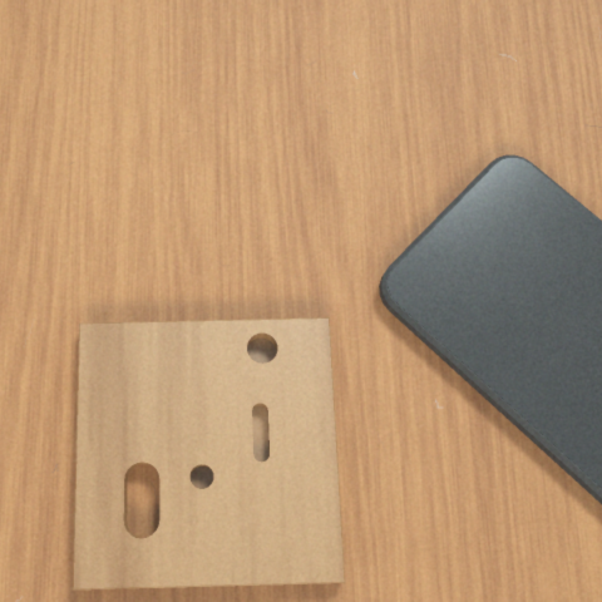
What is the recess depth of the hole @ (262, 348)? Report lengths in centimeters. 0.8
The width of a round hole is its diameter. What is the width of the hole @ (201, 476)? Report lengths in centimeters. 0.8
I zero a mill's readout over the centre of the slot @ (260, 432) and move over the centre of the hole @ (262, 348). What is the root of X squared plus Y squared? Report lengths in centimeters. 2.9
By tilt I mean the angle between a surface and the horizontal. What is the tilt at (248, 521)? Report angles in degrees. 0
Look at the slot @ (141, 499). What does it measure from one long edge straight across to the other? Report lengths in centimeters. 1.2
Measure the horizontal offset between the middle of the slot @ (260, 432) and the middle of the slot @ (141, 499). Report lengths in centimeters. 4.5
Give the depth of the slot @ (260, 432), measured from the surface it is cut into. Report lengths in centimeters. 0.6
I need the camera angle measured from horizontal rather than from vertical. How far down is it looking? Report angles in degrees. 74
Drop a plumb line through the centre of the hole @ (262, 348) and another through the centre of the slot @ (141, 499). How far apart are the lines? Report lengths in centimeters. 6.4
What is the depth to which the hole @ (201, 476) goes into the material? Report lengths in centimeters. 0.7
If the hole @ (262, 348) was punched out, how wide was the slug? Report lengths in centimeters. 1.1
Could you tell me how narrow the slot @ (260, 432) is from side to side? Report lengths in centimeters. 0.5
